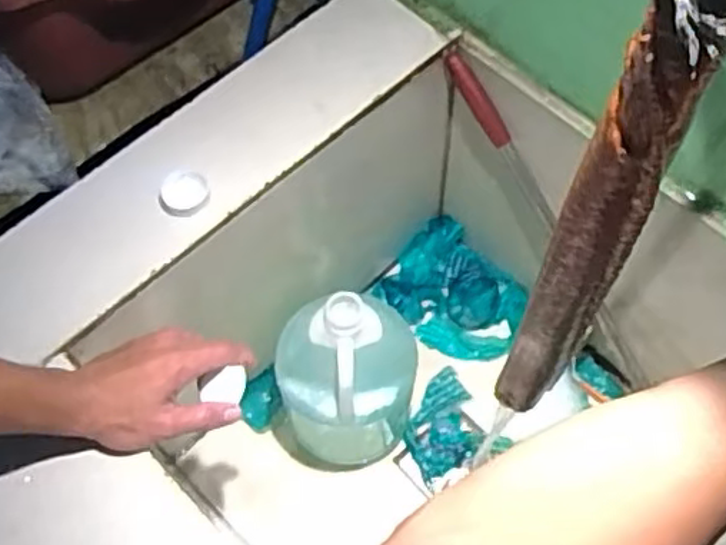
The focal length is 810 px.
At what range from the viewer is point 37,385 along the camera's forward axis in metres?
0.583

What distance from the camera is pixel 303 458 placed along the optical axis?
99.1cm

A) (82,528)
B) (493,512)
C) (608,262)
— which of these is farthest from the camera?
(82,528)

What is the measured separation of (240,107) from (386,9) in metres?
0.185

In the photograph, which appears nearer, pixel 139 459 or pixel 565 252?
pixel 565 252

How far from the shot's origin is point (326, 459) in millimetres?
976

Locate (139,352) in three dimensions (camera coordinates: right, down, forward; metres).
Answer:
(-0.173, 0.062, 0.643)

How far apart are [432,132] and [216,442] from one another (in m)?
0.461

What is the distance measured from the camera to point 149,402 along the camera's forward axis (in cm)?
61.7

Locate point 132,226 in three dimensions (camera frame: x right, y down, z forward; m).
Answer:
(-0.202, -0.040, 0.723)

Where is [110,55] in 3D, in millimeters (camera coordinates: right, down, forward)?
(-261, -225, 851)

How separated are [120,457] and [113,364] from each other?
7.2cm

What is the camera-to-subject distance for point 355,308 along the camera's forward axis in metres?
0.786

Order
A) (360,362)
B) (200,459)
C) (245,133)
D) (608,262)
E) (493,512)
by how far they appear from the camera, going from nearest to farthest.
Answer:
1. (493,512)
2. (608,262)
3. (245,133)
4. (360,362)
5. (200,459)

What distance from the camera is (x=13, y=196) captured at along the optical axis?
0.840m

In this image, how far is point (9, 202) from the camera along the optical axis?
2.755 ft

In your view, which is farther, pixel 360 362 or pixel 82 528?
pixel 360 362

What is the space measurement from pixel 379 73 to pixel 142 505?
0.447 meters

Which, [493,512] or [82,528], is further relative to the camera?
[82,528]

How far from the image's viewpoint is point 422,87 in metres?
0.848

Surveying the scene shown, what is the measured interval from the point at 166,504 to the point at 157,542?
2.8 cm

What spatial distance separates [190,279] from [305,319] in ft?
0.407

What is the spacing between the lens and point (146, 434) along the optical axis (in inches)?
24.31
